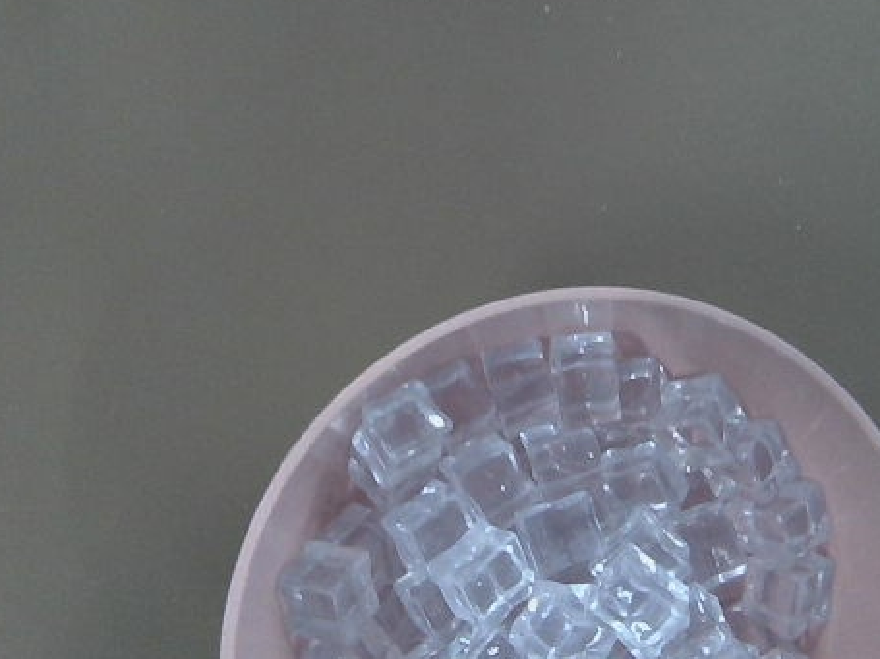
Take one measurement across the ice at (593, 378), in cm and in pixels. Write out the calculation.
Actual span: about 2.0 cm
Endpoints: (553, 382), (617, 377)
Span in pixels = sqrt((617 - 553)^2 + (382 - 377)^2) = 64 px
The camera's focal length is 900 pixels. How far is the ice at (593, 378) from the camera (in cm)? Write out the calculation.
Distance from the camera = focal length * actual span / span in pixels = 900 * 2.0 / 64 = 28.1 cm
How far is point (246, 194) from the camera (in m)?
0.33
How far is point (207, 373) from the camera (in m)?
0.33
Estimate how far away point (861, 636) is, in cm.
28.0
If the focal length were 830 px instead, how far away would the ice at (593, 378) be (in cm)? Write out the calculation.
Distance from the camera = focal length * actual span / span in pixels = 830 * 2.0 / 64 = 25.9 cm
